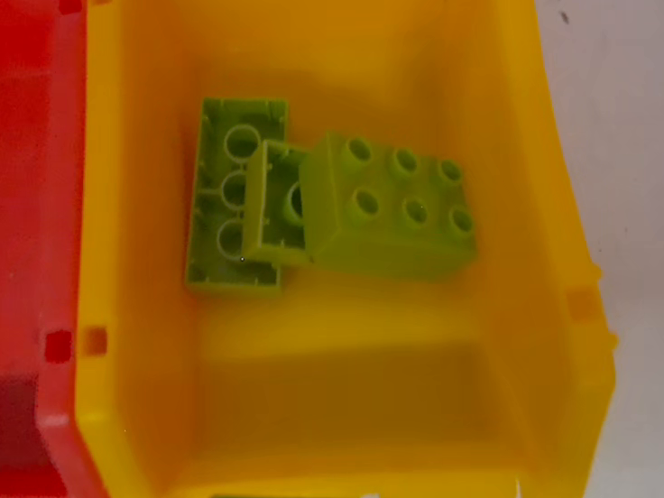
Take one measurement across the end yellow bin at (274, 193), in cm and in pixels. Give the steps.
True size ~ 12.3 cm
Endpoints: (84, 194), (571, 193)
Size in pixels = sqrt((571 - 84)**2 + (194 - 193)**2) = 487 px
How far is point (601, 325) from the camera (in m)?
0.137
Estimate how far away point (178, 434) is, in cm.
18.6
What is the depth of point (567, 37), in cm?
24.2
